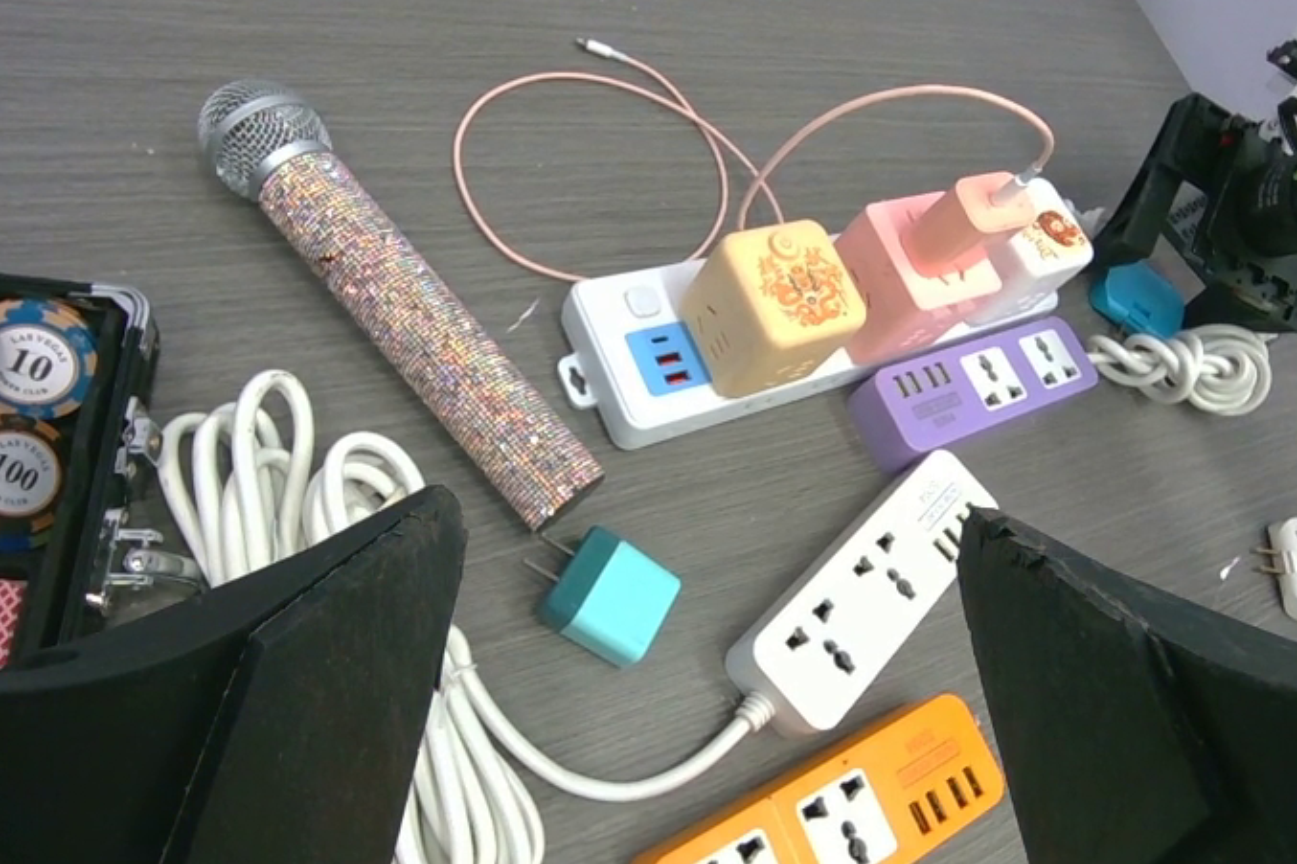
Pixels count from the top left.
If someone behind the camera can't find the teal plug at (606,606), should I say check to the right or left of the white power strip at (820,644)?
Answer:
left
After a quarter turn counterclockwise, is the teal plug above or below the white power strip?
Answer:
below
